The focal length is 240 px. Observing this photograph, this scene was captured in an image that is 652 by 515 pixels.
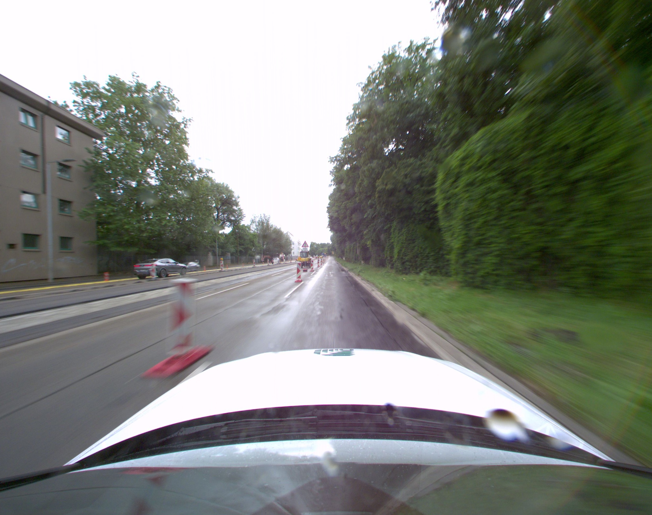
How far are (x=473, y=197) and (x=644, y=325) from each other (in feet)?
15.7

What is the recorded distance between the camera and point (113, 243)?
92.7 ft

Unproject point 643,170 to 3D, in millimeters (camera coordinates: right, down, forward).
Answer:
(5082, -1378, 3966)

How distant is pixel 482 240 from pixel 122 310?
38.6 feet

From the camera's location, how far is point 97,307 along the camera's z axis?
27.8 ft

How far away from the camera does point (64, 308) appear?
27.3 ft

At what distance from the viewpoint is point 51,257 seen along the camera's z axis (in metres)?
20.7

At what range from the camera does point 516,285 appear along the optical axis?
7022 mm

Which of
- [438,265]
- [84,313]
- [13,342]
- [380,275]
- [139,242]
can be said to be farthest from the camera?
[139,242]

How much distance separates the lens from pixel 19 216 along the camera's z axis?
68.8 ft

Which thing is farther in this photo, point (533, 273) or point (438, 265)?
point (438, 265)

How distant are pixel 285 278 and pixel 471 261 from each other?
43.8ft

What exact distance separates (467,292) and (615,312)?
318 centimetres

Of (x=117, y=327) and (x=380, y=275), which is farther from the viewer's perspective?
(x=380, y=275)

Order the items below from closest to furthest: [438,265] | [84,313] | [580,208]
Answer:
[580,208], [84,313], [438,265]

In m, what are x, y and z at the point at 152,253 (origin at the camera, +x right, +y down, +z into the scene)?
(-28.47, -0.41, 38.93)

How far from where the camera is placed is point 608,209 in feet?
17.9

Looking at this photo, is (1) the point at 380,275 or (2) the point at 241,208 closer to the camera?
(1) the point at 380,275

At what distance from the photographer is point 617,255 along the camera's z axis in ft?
16.6

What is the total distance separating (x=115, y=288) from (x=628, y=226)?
19319mm

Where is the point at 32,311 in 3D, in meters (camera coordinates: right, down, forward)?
(-9.32, 1.71, 7.62)

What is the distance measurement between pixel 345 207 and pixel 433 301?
18.8 meters

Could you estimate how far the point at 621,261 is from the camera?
500 centimetres
